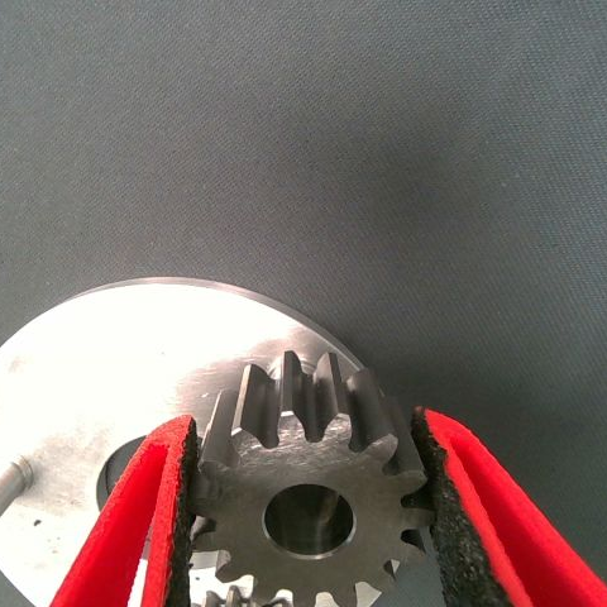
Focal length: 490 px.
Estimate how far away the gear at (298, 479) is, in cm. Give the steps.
True size ≈ 3.8 cm
Endpoints: (196, 479), (425, 479)
Size in the image = 425 - 196 = 229 px
Depth = focal length · true size / size in the image = 490 · 3.8 / 229 = 8.1 cm
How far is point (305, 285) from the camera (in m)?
0.126
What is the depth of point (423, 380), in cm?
13.2
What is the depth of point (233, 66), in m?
0.112
